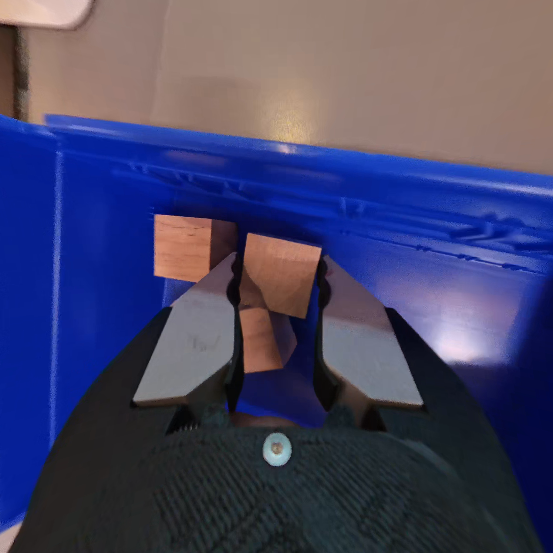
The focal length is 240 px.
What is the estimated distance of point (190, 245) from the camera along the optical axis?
0.148m

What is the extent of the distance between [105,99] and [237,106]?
11.5 cm

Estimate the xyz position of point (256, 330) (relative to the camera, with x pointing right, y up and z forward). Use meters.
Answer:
(-0.011, -0.031, 0.139)

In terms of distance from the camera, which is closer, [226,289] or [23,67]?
[226,289]

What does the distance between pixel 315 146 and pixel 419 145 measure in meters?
0.118

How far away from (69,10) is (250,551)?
326 millimetres

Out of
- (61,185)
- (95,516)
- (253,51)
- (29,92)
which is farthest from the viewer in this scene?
(29,92)

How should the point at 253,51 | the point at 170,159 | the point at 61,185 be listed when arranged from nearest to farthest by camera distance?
the point at 170,159 < the point at 61,185 < the point at 253,51

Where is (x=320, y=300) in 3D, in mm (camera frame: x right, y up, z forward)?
(20, -11, 110)

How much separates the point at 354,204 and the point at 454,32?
13.3cm

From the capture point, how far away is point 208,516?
41mm

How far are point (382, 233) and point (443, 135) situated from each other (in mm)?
65

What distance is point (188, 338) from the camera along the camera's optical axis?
0.261 feet

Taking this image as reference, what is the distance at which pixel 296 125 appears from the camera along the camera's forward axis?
161mm

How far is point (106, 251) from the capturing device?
15.2 centimetres

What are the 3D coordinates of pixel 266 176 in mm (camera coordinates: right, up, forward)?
(-3, 33, 82)

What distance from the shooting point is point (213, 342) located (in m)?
0.078

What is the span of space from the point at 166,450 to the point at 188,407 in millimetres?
14

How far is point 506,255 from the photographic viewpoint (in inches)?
4.98

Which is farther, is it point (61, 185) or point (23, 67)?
point (23, 67)

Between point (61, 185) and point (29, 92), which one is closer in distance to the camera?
point (61, 185)

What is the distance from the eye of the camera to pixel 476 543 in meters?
0.038

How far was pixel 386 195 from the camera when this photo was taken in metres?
0.074
